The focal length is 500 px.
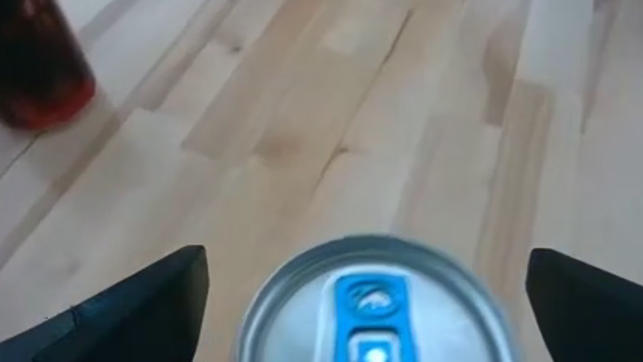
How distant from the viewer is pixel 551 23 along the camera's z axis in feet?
1.20

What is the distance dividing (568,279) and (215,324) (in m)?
0.18

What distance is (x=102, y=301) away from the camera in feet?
0.26

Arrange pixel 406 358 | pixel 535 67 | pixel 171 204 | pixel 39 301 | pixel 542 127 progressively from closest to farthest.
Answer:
pixel 406 358 < pixel 39 301 < pixel 171 204 < pixel 542 127 < pixel 535 67

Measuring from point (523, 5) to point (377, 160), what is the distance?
0.640 feet

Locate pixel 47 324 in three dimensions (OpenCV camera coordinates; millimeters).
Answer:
(-39, 20, 70)

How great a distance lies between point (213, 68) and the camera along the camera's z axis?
0.34 meters

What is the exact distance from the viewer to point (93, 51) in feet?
1.17

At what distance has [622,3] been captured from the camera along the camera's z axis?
37.8 centimetres

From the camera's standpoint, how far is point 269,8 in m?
0.38

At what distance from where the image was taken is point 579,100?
0.32 metres

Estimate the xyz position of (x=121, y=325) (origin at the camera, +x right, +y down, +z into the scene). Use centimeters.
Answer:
(-2.9, 2.1, 7.1)

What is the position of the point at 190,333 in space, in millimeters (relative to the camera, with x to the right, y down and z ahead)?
(-25, 30, 96)

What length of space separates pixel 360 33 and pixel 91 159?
0.20m

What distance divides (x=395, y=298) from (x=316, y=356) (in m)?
0.05

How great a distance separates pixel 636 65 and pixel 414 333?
25.2cm

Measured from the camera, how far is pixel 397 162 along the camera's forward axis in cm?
29.0

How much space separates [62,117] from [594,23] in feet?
1.23

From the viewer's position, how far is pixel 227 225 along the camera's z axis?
267 millimetres

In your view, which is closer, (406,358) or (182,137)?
(406,358)

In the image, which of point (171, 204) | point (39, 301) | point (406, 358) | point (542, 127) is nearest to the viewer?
point (406, 358)

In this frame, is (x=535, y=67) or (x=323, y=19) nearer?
(x=535, y=67)

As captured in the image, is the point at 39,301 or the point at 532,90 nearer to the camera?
the point at 39,301
